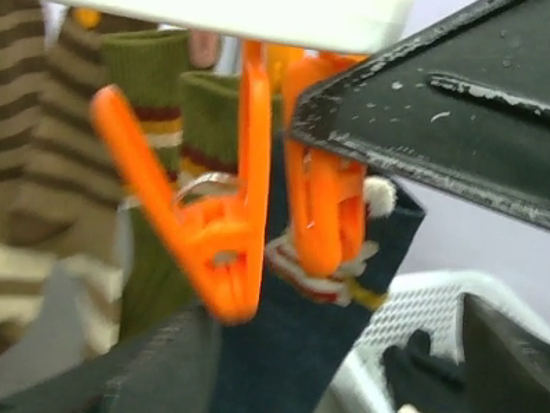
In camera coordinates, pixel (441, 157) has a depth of 11 cm.
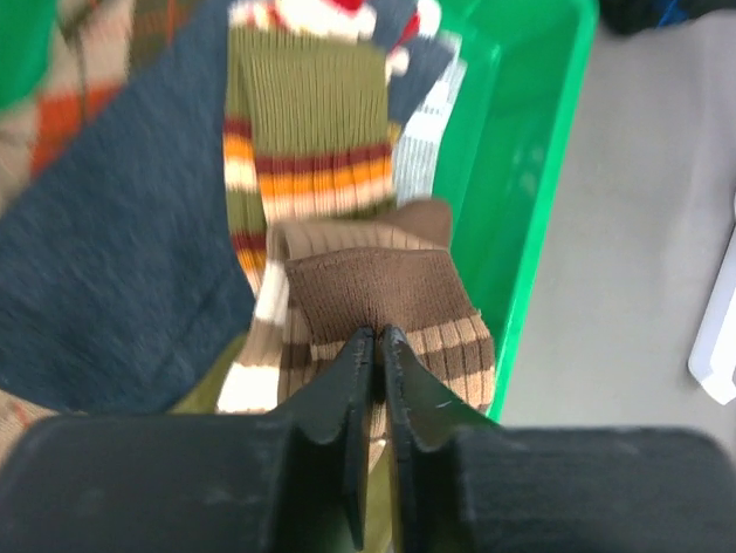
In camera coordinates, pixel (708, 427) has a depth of 39 cm.
